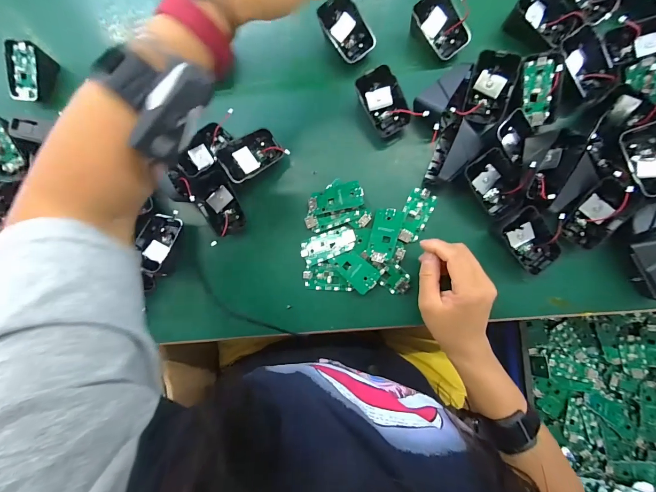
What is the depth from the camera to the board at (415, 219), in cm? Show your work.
Opposite edges: (427, 189), (400, 241)
Actual size parallel to the image plane ≈ 6.8 cm
Apparent size = √((427 − 400)² + (241 − 189)²) = 59 px
Focal length ≈ 300 px
Depth = focal length × actual size ÷ apparent size = 300 × 6.8 ÷ 59 = 34.6 cm
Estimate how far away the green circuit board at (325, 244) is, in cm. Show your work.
Opposite edges: (300, 256), (355, 234)
Actual size parallel to the image plane ≈ 6.9 cm
Apparent size = √((355 − 300)² + (256 − 234)²) = 59 px
Depth = focal length × actual size ÷ apparent size = 300 × 6.9 ÷ 59 = 35.1 cm
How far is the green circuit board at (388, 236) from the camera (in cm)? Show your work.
Opposite edges: (391, 208), (377, 263)
Actual size parallel to the image plane ≈ 6.4 cm
Apparent size = √((391 − 377)² + (263 − 208)²) = 57 px
Depth = focal length × actual size ÷ apparent size = 300 × 6.4 ÷ 57 = 33.7 cm
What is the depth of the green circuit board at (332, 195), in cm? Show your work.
Opposite edges: (308, 201), (363, 190)
Actual size parallel to the image plane ≈ 6.6 cm
Apparent size = √((363 − 308)² + (201 − 190)²) = 56 px
Depth = focal length × actual size ÷ apparent size = 300 × 6.6 ÷ 56 = 35.4 cm
